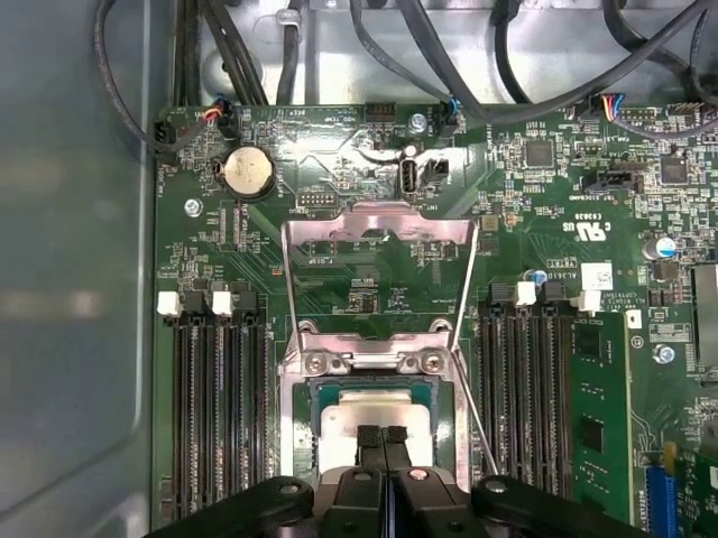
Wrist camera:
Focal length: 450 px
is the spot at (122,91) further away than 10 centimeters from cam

yes

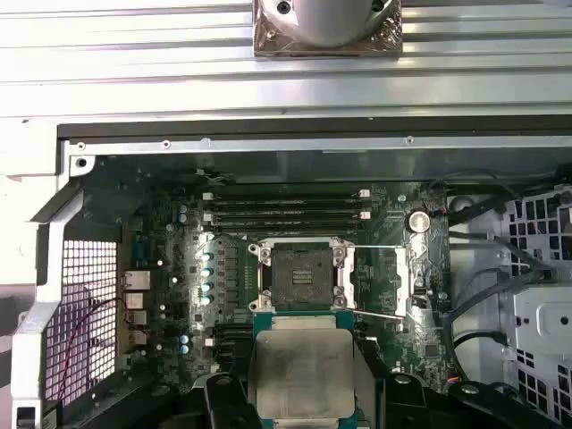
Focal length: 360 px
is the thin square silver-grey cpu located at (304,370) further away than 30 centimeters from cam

no

